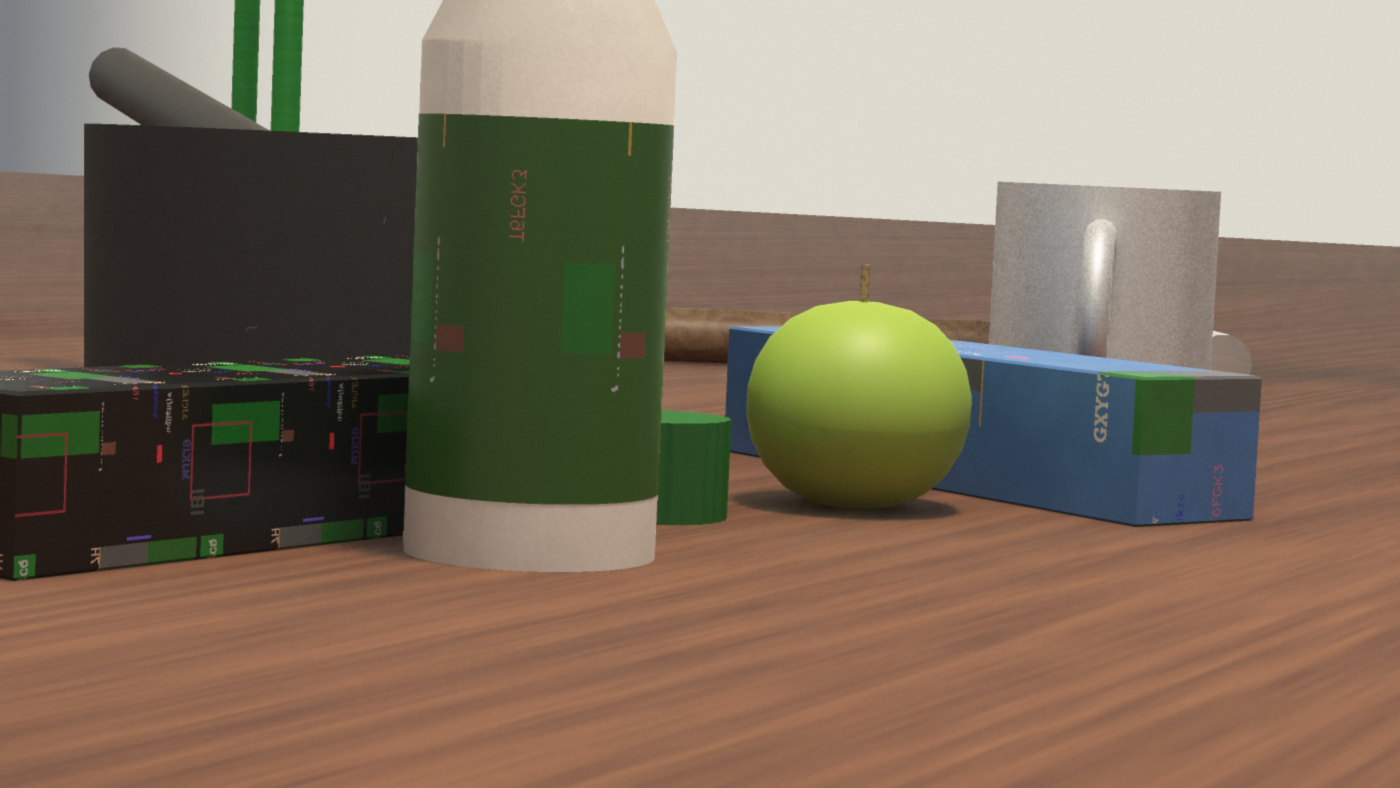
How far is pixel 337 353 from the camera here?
756 mm

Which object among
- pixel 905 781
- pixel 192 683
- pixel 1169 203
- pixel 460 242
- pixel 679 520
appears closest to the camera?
pixel 905 781

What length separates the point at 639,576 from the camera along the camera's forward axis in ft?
2.00

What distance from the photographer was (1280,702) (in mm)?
492

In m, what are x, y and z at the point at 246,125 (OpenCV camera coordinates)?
(-0.151, -0.089, 0.919)

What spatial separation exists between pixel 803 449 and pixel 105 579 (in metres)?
0.22

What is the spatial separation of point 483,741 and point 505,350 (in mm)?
187

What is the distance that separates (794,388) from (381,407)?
0.418 feet

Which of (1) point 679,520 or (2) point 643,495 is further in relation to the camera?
(1) point 679,520

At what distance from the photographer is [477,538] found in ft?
2.00

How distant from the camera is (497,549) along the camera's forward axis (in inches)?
23.94

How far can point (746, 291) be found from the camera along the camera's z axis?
2.06 metres

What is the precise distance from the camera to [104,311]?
792mm

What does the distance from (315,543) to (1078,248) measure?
0.35 metres

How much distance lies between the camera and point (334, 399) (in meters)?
0.63

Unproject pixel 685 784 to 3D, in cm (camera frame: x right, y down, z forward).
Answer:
(-0.2, 5.7, 40.5)

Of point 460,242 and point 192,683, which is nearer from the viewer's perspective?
point 192,683

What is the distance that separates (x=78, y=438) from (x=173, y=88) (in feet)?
1.40

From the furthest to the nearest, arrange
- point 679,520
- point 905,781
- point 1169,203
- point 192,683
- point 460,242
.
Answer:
point 1169,203 → point 679,520 → point 460,242 → point 192,683 → point 905,781

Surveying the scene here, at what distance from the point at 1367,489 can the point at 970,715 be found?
424 mm

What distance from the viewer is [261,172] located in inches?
29.65

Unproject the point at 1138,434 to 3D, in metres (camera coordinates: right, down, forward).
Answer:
(0.117, 0.011, 0.734)

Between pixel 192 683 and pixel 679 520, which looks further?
pixel 679 520
